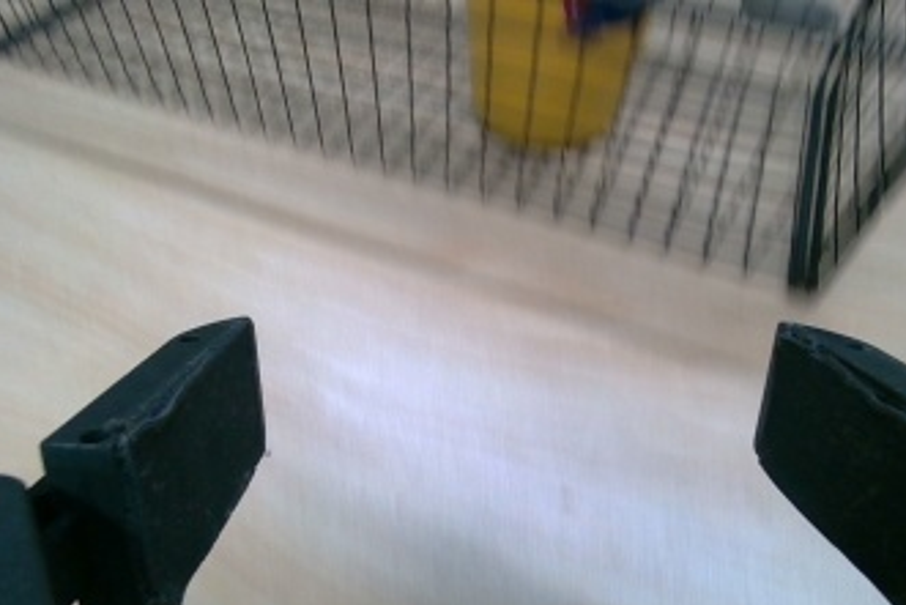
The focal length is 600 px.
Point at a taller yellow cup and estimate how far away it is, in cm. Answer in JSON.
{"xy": [551, 75], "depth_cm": 20.2}
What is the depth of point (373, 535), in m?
0.14
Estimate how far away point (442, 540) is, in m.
0.14
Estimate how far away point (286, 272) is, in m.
0.19
